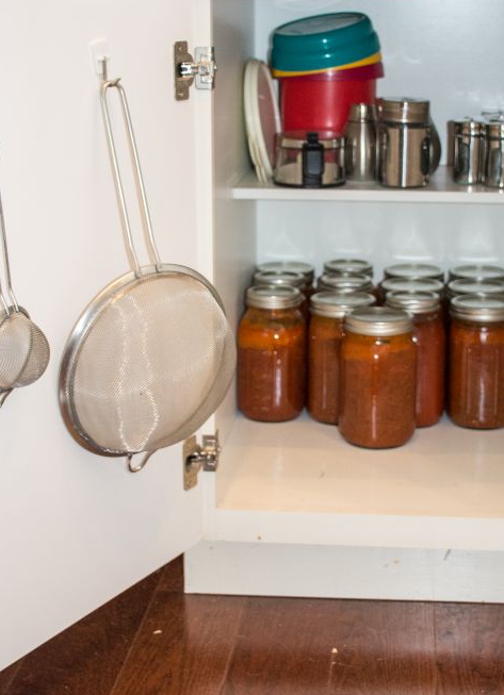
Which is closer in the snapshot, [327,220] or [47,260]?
[47,260]

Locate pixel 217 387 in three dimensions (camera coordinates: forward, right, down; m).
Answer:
(1.26, -0.04, 0.05)

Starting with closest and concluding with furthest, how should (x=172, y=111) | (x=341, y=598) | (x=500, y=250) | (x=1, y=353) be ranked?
(x=1, y=353), (x=172, y=111), (x=341, y=598), (x=500, y=250)

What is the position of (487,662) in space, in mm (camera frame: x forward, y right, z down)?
(1303, 277, 369)

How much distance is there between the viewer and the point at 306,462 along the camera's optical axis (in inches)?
60.0

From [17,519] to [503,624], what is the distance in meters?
0.65

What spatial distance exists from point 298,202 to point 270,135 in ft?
0.61

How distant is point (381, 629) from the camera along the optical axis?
1377 mm

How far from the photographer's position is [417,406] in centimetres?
164

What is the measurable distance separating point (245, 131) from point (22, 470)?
73 centimetres

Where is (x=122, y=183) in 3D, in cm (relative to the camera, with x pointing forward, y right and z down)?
(114, -13, -17)

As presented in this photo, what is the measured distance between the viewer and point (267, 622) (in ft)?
4.58

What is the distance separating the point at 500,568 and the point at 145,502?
0.48 m

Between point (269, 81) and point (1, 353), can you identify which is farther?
point (269, 81)

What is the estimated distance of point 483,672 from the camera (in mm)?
1283

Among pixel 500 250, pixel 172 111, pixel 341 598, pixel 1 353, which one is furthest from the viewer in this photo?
pixel 500 250

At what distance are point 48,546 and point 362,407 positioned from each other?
1.83 feet

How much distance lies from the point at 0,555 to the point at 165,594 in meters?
0.45

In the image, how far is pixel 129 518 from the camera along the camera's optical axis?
1.24 metres

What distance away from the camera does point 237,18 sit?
1.54 meters

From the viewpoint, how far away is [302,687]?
126 cm

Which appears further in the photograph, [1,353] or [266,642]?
[266,642]

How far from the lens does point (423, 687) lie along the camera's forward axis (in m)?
1.26
